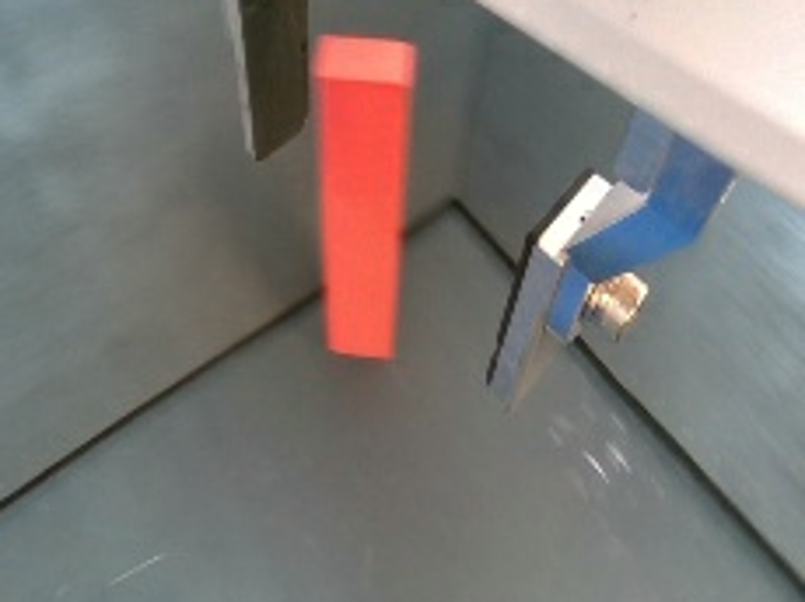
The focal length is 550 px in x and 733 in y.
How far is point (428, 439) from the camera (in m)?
0.330
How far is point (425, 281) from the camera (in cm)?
38.7
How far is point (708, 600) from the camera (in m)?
0.283
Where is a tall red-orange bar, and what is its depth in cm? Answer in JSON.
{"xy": [365, 82], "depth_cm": 23.9}
